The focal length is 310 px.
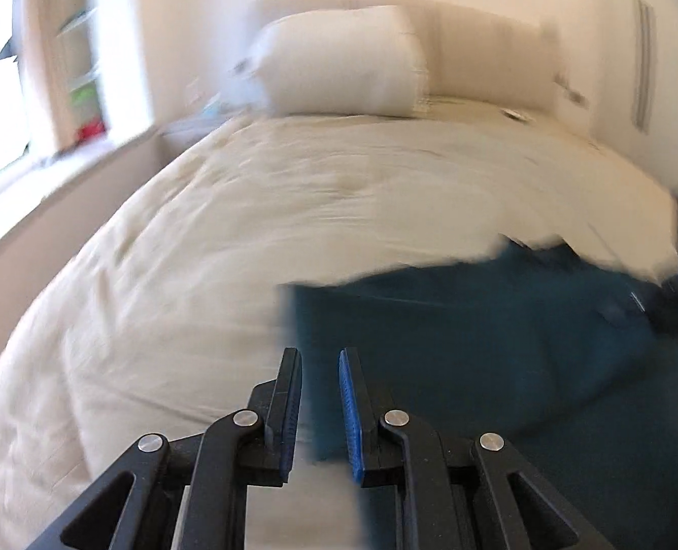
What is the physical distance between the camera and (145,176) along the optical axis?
62.73 inches

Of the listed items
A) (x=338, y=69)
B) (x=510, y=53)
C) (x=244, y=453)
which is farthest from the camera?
(x=510, y=53)

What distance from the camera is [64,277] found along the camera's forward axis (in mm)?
354

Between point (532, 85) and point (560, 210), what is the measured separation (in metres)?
1.740

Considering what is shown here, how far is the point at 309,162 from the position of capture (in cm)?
67.3

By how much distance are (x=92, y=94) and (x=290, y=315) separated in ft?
7.715

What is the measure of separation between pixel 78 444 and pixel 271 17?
7.271 ft

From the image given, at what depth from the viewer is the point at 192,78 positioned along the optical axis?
1.655m

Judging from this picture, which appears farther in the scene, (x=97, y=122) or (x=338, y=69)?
(x=97, y=122)

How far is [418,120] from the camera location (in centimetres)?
112.6

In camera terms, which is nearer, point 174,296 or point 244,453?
point 244,453

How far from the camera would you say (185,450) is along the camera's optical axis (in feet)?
0.216

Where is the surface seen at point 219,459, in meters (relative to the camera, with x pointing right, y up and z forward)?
(-0.027, -0.042, 0.060)

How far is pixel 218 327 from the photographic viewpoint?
0.970ft

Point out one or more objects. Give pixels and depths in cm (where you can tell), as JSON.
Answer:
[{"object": "white pillow", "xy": [339, 60], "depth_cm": 94.8}, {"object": "cream bed", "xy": [227, 234], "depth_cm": 43.3}, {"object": "dark teal garment", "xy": [481, 346]}]

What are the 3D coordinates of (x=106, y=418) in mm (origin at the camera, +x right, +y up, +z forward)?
(-202, -125, 200)

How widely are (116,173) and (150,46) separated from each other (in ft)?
2.715

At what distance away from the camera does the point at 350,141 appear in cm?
82.8
